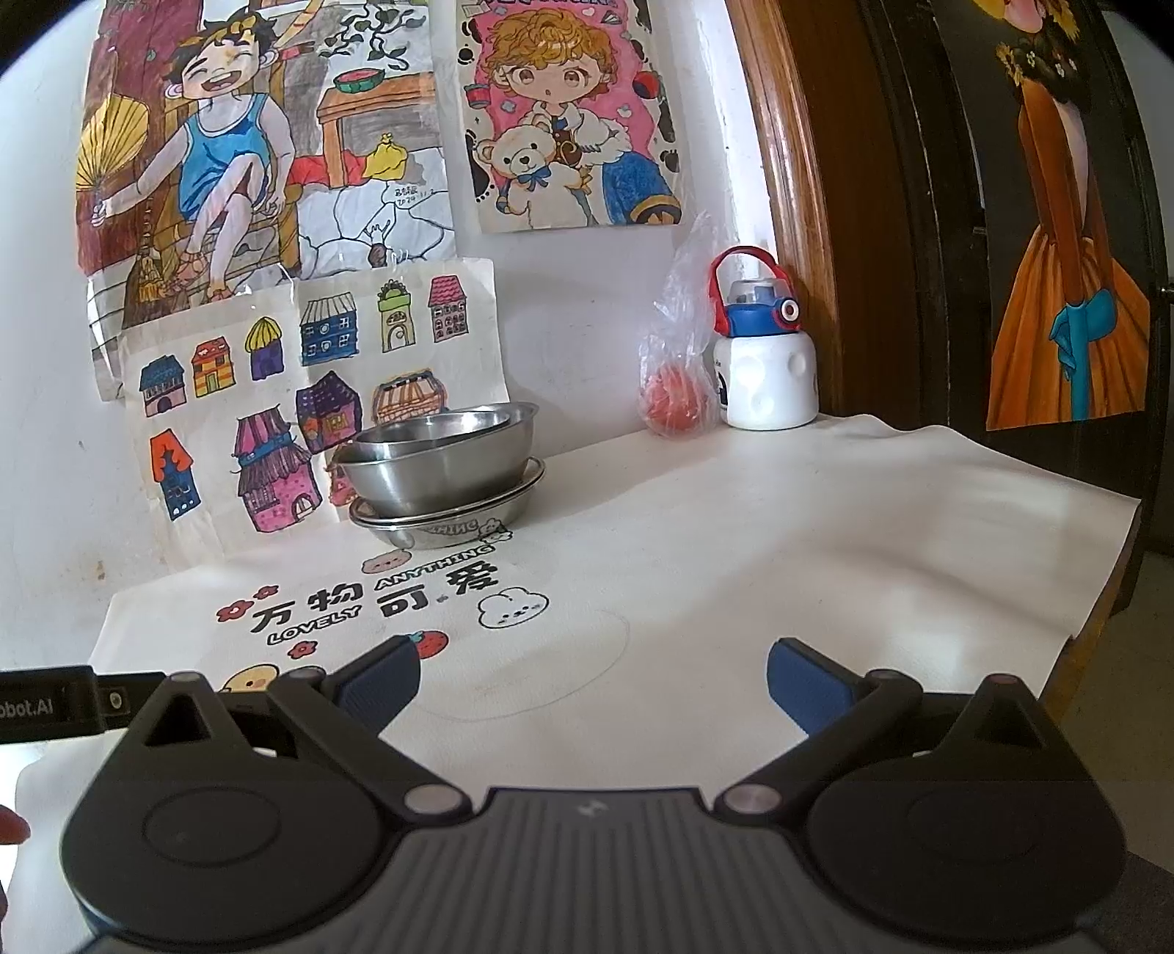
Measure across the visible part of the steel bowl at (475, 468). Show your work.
Physical size ≈ 13.8 cm
Edges: (354, 489), (532, 442)
Apparent size = √((532 - 354)² + (489 - 442)²) = 184 px
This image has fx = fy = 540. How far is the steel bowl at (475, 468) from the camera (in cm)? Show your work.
Depth = focal length · physical size / apparent size = 540 · 13.8 / 184 = 40.5 cm
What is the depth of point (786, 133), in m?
0.493
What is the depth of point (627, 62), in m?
0.493
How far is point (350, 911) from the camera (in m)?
0.035
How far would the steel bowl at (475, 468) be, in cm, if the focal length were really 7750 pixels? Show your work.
Depth = focal length · physical size / apparent size = 7750 · 13.8 / 184 = 581.2 cm
